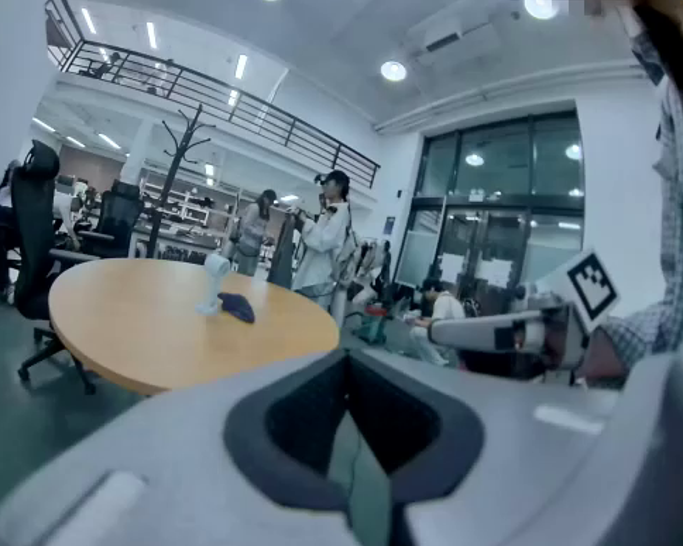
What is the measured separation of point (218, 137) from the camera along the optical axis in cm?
285.7

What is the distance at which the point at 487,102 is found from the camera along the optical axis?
269.6 cm

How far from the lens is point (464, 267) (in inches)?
135.76

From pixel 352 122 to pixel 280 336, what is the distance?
531.7cm

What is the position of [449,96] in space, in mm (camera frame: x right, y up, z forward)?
(2218, 3461, 3123)

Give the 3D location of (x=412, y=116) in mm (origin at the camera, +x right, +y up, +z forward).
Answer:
(1608, 3403, 3791)

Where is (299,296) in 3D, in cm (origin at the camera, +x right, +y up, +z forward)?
(-20.7, -12.2, 105.1)

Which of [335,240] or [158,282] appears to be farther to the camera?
[335,240]

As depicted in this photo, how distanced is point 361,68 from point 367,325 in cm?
490.4

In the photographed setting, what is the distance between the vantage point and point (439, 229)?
384.9 cm

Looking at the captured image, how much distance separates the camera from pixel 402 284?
455.2 cm

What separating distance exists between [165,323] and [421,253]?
442.0cm

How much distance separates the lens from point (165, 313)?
1.516 feet

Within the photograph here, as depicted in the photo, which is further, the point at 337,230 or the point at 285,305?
the point at 337,230

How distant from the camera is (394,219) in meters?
4.514

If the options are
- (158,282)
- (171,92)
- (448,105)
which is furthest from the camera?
(448,105)

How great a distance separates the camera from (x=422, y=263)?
166.44 inches

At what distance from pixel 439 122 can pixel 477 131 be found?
820 millimetres

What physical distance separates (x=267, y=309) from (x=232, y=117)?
13.350 feet

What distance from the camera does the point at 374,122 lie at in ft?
14.939

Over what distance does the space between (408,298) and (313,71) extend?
5.263 m

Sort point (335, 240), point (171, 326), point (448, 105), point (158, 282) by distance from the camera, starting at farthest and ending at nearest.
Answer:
point (448, 105), point (335, 240), point (158, 282), point (171, 326)

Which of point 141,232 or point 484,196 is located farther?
point 484,196
